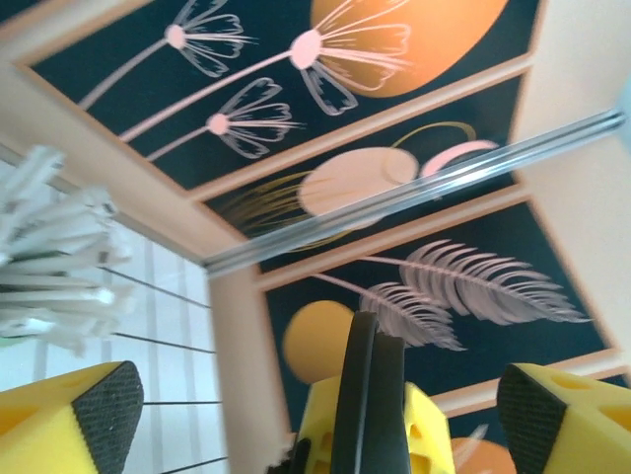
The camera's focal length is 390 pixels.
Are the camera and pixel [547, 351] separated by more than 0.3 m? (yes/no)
yes

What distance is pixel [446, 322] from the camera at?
approx. 0.771 m

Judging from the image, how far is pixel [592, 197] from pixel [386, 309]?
approx. 0.464 m

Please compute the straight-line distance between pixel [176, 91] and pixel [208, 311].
approx. 0.503 m

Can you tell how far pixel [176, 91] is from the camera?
approx. 0.517 m

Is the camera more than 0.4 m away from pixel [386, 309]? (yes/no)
yes

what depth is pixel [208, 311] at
approx. 0.867 m

